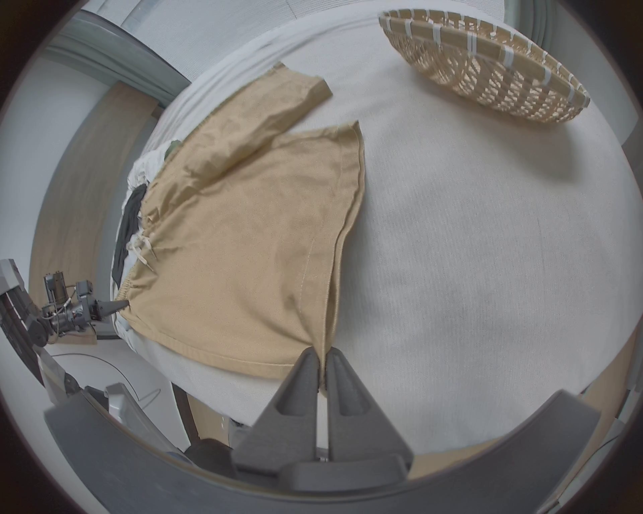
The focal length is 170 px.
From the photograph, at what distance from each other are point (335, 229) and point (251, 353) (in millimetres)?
144

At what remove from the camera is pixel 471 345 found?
0.099 metres

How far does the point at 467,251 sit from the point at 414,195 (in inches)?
2.45

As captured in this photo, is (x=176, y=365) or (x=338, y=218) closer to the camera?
(x=338, y=218)

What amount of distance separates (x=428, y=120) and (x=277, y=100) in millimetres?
224

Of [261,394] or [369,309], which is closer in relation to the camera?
[369,309]

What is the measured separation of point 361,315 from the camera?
0.441ft

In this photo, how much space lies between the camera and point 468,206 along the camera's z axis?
109 millimetres

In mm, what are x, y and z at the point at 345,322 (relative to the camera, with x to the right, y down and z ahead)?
(20, 54, 138)

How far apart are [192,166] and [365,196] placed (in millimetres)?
269

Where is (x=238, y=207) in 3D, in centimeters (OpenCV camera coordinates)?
(-10.0, -6.1, 19.4)

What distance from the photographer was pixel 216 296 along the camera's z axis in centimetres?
18.5

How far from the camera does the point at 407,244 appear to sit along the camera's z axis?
0.127m

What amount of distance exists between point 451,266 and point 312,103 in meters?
0.240

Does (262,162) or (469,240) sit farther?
(262,162)

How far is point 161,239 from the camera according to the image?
24.4 centimetres

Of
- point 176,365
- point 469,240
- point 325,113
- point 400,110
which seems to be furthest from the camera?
point 176,365

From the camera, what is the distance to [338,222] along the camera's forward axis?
0.138 metres

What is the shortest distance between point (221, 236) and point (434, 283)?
9.15 inches

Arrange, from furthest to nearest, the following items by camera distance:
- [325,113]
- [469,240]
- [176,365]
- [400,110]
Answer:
[176,365] > [325,113] > [400,110] > [469,240]

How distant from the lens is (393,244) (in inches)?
5.18

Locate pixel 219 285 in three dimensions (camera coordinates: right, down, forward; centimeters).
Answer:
(-12.1, 3.4, 18.6)

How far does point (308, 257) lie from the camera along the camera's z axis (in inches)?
5.71
